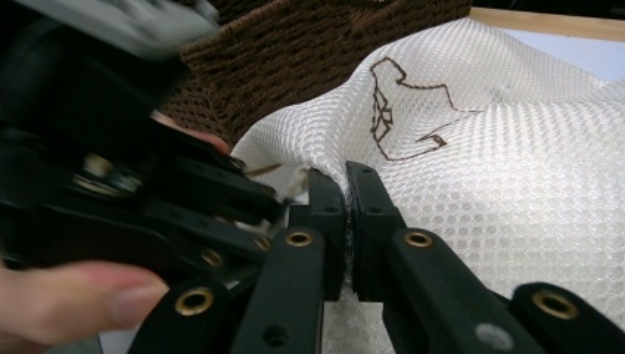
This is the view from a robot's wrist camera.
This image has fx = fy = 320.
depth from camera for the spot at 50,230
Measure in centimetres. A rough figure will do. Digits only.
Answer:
8
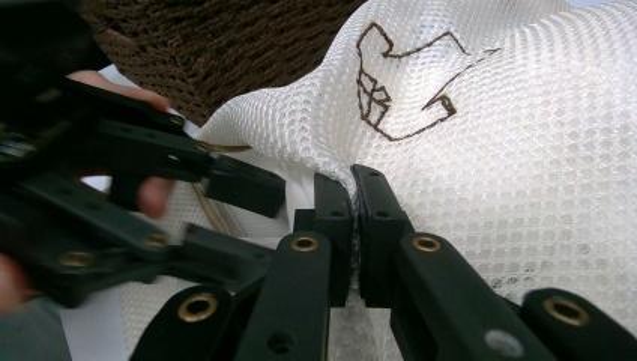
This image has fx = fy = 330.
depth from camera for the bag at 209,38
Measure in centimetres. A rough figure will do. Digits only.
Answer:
22
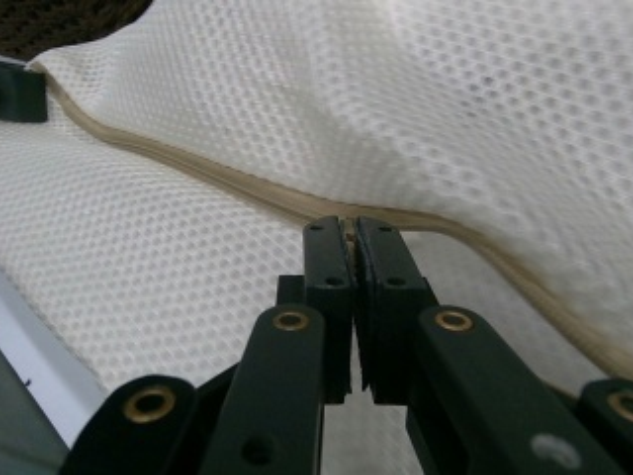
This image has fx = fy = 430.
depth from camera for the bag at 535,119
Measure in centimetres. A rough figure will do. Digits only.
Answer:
11
